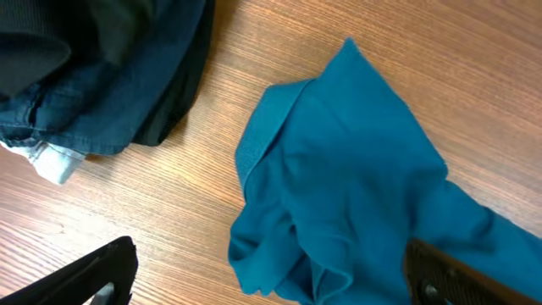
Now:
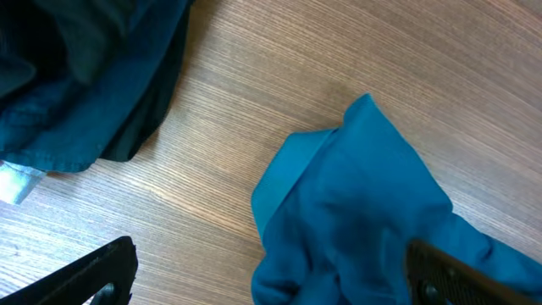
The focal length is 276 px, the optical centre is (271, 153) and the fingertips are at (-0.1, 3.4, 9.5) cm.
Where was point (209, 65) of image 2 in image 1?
[236, 49]
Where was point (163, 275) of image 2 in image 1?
[194, 259]
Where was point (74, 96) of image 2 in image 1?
[107, 79]
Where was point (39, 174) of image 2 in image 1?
[79, 156]
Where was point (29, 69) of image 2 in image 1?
[65, 51]
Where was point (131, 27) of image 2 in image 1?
[159, 9]
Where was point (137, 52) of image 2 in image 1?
[166, 35]
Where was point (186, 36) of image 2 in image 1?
[213, 20]
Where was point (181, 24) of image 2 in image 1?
[208, 7]
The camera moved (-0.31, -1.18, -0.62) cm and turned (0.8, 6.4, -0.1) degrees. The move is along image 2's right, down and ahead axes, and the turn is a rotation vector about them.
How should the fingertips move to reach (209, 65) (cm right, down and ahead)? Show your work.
In image 1: (236, 49)
Lens distortion: small
Corrected for the turn = (236, 49) rotated by (-0.8, -6.4, 0.1) degrees = (205, 51)
Shift in y = 51 - 65 = -14 px
Pixels from centre = 51 - 153 = -102 px
Depth = (focal length * move down - pixels from centre * move ahead) / shift = (276 * (-1.18) - (-102) * (-0.62)) / (-14) = (-325.68 - 63.24) / (-14) = -388.92 / (-14) = 27.8 cm
Right of the camera = (x - centre x) * depth / focal length = (209 - 271) * 27.8 / 276 = -6.2 cm
Down from the camera = (y - centre y) * depth / focal length = (65 - 153) * 27.8 / 276 = -8.9 cm
From the fingertips = (right, down, depth) - fingertips = (-6.2, -8.9, 27.8) - (-0.1, 3.4, 9.5) = (-6.1, -12.3, 18.3) cm
Between the fingers? no
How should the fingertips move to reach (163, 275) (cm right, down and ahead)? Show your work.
In image 1: (194, 259)
Lens distortion: small
Corrected for the turn = (194, 259) rotated by (-0.8, -6.4, 0.1) degrees = (159, 268)
Shift in y = 268 - 275 = -7 px, too small to triangulate
Depth by eye: about 29.7 cm
Right of the camera: about -11.7 cm
Down from the camera: about 13.3 cm
From the fingertips = (right, down, depth) - fingertips = (-11.7, 13.3, 29.7) - (-0.1, 3.4, 9.5) = (-11.6, 9.9, 20.2) cm
Between the fingers? no
